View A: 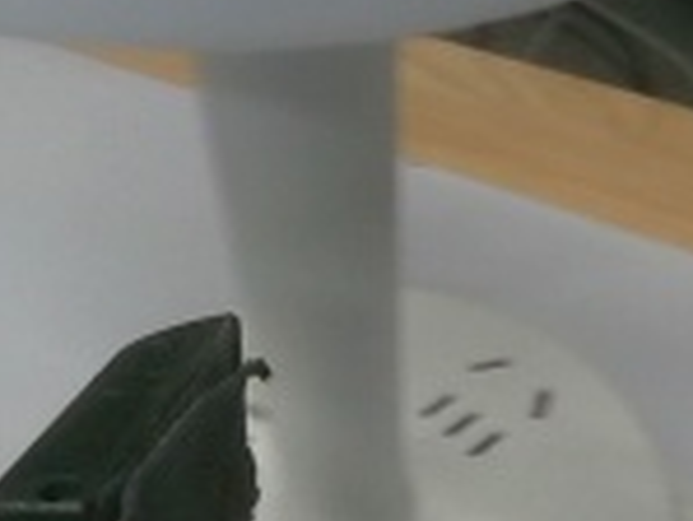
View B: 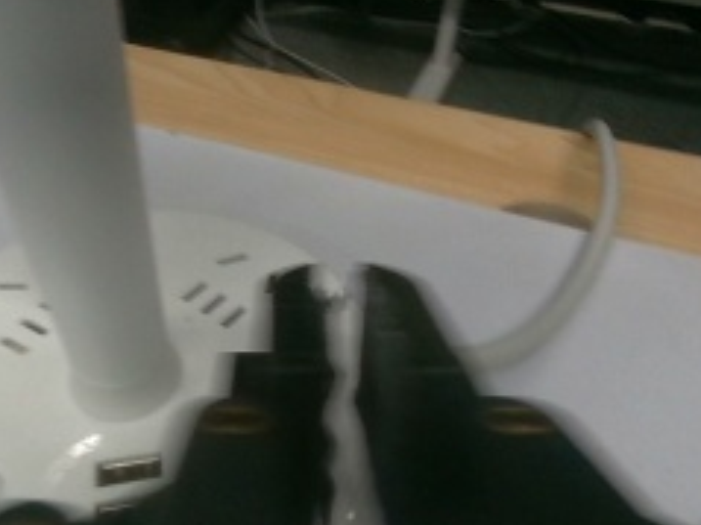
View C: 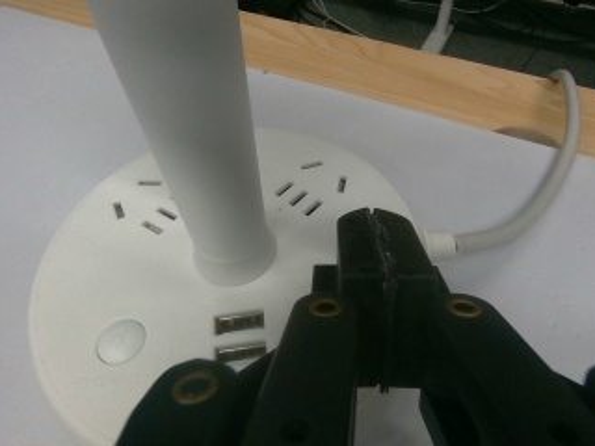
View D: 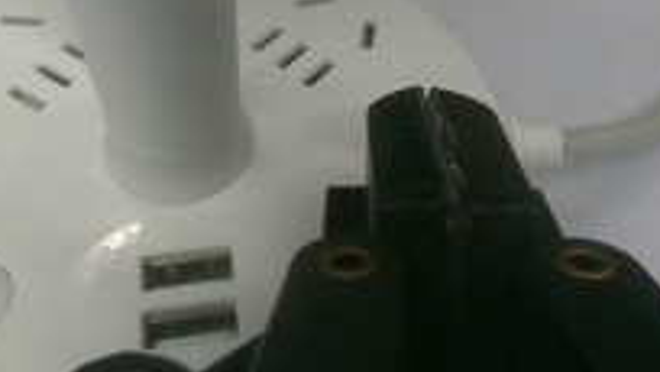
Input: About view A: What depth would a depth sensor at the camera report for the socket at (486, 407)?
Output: approx. 18.9 cm
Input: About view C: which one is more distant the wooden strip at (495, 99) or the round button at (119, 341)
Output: the wooden strip
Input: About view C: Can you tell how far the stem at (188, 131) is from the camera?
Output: approx. 7.6 cm
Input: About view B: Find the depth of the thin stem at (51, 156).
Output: approx. 8.5 cm
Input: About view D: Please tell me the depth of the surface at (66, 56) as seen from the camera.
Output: approx. 12.6 cm
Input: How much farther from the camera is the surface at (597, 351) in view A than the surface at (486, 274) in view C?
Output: 9.1 cm
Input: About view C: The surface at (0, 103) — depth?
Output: approx. 22.2 cm
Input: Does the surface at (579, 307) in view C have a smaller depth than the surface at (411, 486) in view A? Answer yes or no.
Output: yes
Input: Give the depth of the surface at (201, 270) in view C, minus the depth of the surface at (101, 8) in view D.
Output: 3.4 cm
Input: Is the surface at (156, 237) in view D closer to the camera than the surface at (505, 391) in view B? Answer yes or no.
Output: yes
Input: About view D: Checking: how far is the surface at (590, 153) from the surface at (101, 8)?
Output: approx. 10.0 cm
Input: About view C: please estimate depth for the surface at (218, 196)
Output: approx. 9.2 cm
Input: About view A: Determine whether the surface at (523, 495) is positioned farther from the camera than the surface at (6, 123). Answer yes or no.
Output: no
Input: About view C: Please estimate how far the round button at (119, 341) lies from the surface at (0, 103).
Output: approx. 18.2 cm
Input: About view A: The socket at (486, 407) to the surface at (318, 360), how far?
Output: approx. 7.7 cm
